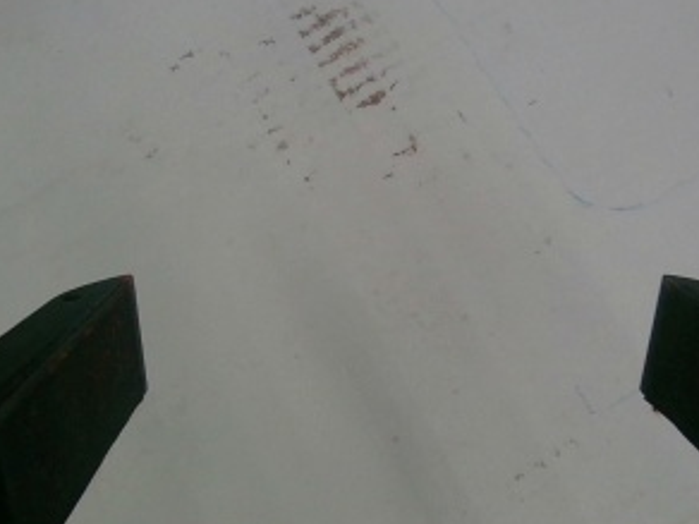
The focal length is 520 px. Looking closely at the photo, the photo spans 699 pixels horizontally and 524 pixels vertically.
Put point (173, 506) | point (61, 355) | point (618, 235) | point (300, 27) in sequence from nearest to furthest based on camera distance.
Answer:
1. point (61, 355)
2. point (173, 506)
3. point (618, 235)
4. point (300, 27)

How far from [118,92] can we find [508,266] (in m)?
0.225

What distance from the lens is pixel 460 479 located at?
0.234 metres

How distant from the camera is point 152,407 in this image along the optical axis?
0.787 ft

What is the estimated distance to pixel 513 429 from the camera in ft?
0.785

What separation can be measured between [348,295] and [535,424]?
4.13 inches

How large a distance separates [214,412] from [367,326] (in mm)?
82

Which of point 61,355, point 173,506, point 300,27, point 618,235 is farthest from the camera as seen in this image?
point 300,27

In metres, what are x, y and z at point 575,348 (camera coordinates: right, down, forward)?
(0.107, 0.041, 0.248)

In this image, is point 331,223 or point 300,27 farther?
point 300,27

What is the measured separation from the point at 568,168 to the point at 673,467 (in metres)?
0.150

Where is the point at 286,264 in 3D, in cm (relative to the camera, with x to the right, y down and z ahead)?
(-3.1, 0.1, 25.7)

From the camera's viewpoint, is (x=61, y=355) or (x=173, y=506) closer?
(x=61, y=355)

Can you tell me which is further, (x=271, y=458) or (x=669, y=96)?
(x=669, y=96)

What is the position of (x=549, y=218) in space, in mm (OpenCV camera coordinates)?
(101, -22, 264)

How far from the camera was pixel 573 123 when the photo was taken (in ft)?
0.907

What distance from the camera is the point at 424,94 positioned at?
27.9cm

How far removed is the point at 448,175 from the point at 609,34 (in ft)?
0.414

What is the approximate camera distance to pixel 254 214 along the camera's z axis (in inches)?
10.34

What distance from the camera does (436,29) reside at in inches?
11.39

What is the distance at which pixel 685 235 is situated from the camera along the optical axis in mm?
262

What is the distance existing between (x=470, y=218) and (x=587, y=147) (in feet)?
0.247

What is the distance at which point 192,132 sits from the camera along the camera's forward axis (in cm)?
27.3
